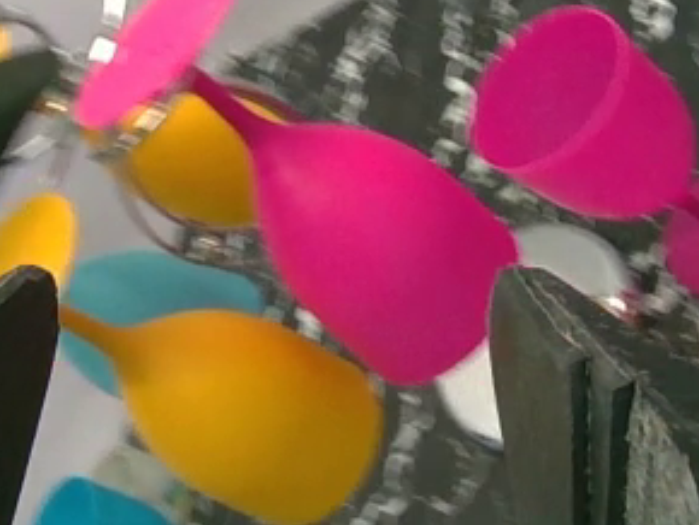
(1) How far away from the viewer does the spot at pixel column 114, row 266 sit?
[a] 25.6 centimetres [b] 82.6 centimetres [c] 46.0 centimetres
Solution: c
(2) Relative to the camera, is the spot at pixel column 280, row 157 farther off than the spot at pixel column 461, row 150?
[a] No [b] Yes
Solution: a
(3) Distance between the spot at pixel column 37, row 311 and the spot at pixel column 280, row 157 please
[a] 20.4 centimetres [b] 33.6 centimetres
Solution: a
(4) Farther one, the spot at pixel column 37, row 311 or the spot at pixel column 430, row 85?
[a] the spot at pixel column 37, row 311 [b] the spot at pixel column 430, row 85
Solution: b
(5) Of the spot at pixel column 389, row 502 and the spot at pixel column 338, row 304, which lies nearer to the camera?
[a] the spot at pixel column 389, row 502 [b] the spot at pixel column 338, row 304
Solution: b
